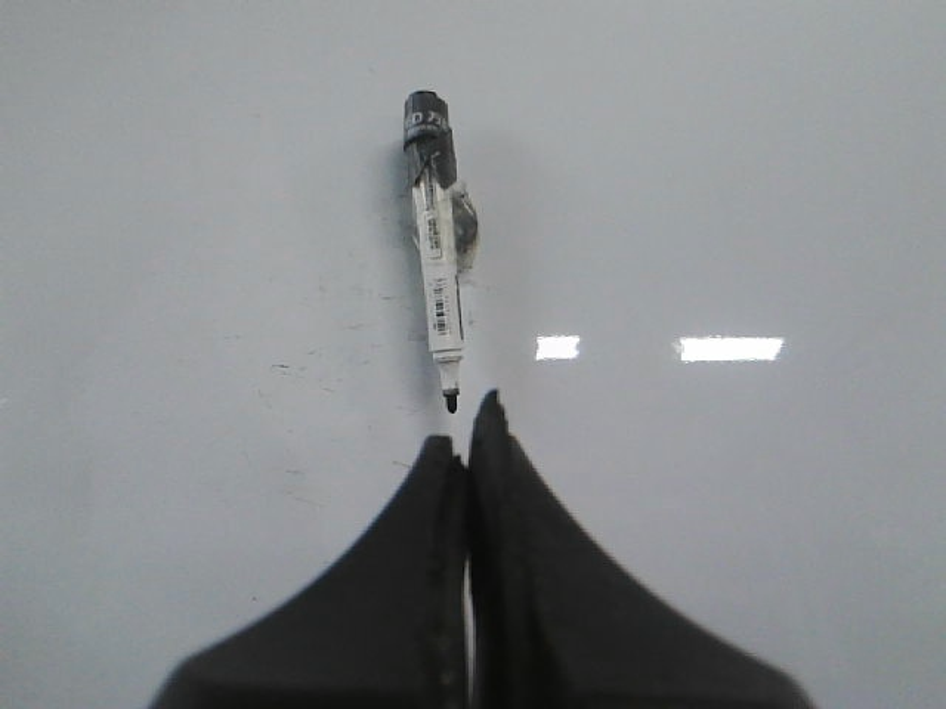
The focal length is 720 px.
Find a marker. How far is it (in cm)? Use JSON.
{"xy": [445, 214], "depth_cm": 30.6}
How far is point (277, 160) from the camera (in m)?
0.338
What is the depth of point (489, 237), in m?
0.331
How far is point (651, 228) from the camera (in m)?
0.330
